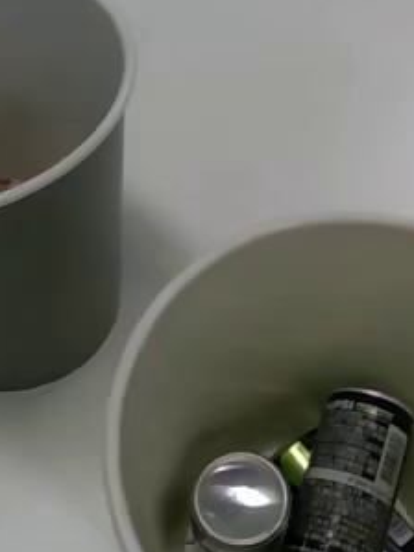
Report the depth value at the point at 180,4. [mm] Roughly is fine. 779
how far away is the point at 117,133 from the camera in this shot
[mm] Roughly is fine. 378
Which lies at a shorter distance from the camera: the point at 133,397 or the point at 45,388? point at 133,397
